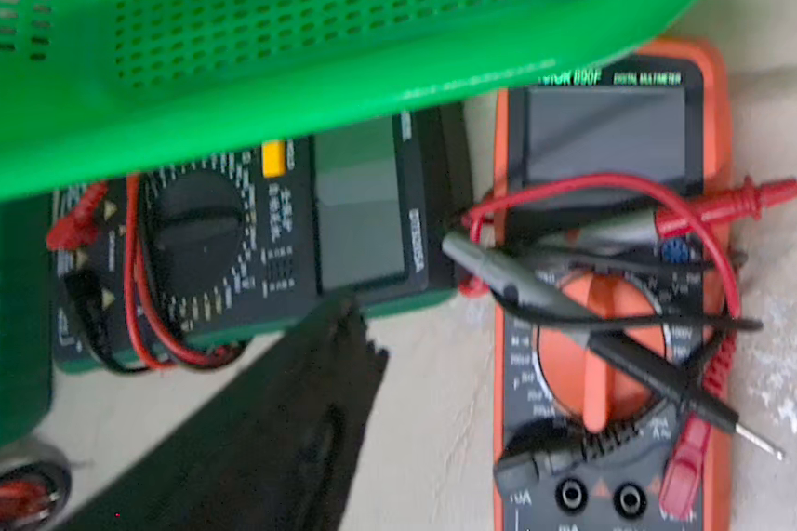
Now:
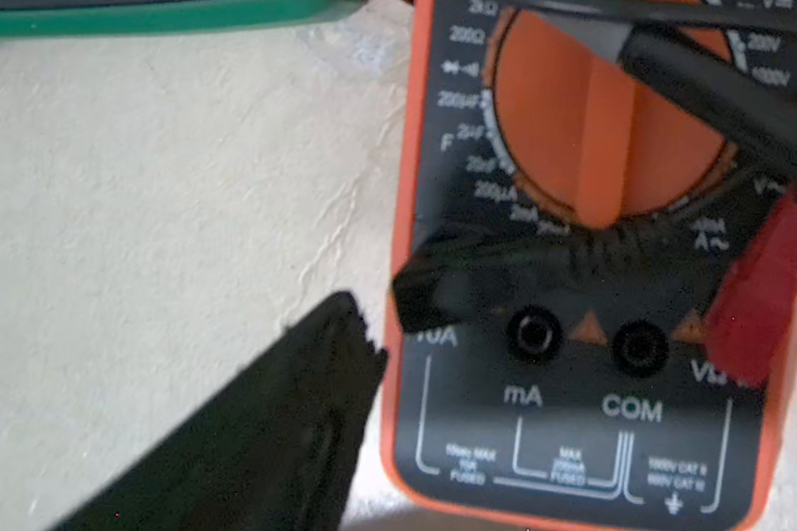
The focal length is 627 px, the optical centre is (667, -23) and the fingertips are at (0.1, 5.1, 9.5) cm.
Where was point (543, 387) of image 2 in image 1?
[579, 526]
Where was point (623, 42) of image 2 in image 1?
[586, 342]
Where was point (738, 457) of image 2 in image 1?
out of view
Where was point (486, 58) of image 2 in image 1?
[532, 337]
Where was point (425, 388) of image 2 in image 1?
[516, 529]
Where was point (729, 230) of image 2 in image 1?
[670, 425]
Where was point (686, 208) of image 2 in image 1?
[645, 414]
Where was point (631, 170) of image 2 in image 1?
[611, 397]
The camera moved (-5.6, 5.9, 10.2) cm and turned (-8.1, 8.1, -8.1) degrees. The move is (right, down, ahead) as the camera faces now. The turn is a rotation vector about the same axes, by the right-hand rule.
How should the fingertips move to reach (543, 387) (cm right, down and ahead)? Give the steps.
Match in image 1: (579, 526)
Lens distortion: small
Corrected for the turn = (579, 526) rotated by (8.1, -8.1, 8.1) degrees = (434, 380)
Disparity in x = 434 - 543 = -109 px
Pixels from centre = 434 - 667 = -233 px
Depth = (focal length * move right - pixels from centre * move ahead) / disparity = (627 * (-5.6) - (-233) * 10.2) / (-109) = (-3511.2 - (-2376.6)) / (-109) = -1134.6 / (-109) = 10.4 cm
Right of the camera ≈ -2.1 cm
Down from the camera ≈ 6.4 cm
Offset = (right, down, depth) - fingertips = (-2.1, 6.4, 10.4) - (0.1, 5.1, 9.5) = (-2.2, 1.3, 0.9) cm
Between the fingers? maybe
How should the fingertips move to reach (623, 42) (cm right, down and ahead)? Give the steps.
Match in image 1: (586, 342)
Lens distortion: small, but non-square pixels can throw off triangulation
Depth ≈ 9.1 cm
Right of the camera = (x - centre x) * depth / focal length = (623 - 667) * 9.1 / 627 = -0.6 cm
Down from the camera = (y - centre y) * depth / focal length = (42 - (-23)) * 9.1 / 627 = 0.9 cm
Offset = (right, down, depth) - fingertips = (-0.6, 0.9, 9.1) - (0.1, 5.1, 9.5) = (-0.7, -4.2, -0.4) cm
Between the fingers? no
